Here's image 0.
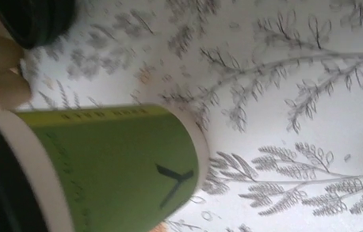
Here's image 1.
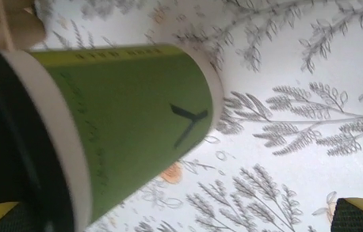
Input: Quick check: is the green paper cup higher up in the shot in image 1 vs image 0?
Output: yes
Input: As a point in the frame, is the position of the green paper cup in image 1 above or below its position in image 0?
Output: above
